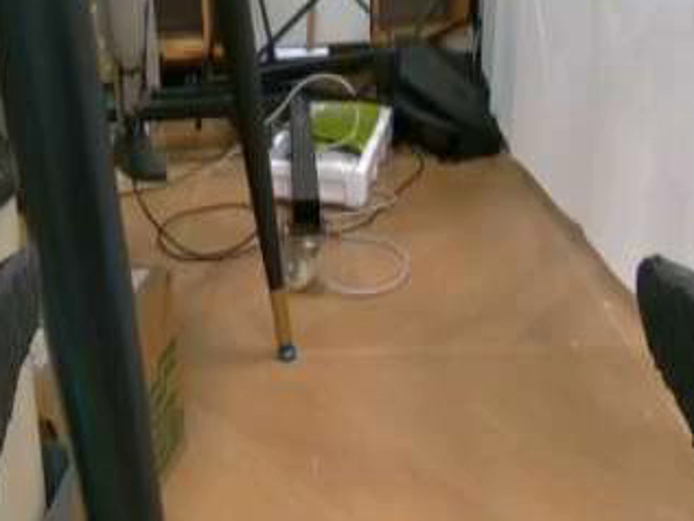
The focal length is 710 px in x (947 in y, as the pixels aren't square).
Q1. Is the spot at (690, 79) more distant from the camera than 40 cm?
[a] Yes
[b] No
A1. a

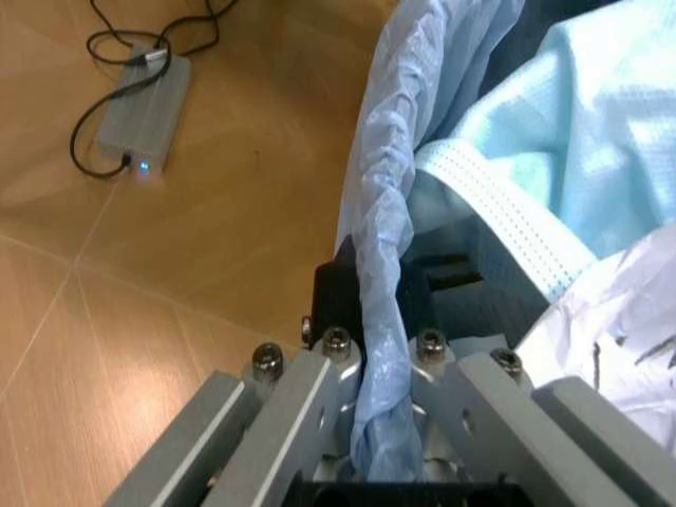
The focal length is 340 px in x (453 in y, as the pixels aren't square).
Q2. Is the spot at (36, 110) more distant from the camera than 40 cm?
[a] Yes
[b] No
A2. a

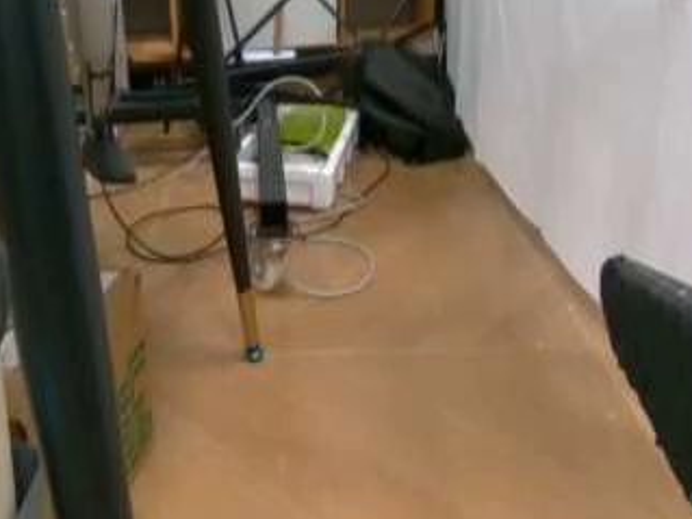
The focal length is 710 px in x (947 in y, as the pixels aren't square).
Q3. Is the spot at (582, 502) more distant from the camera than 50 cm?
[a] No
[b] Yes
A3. b

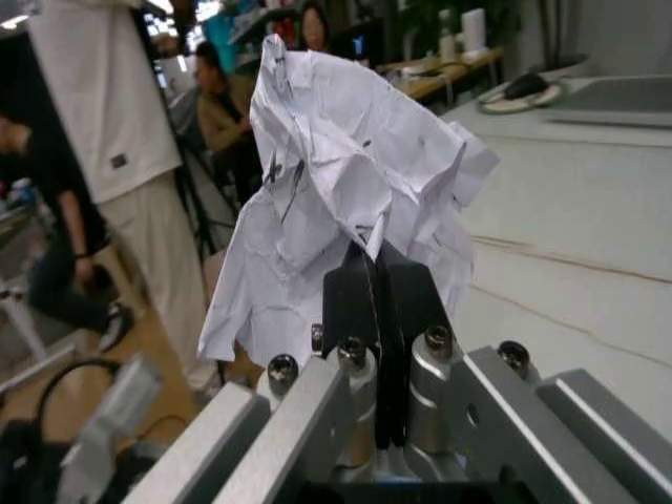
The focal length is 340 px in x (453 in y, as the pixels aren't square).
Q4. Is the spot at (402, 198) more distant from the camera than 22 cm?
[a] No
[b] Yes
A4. a

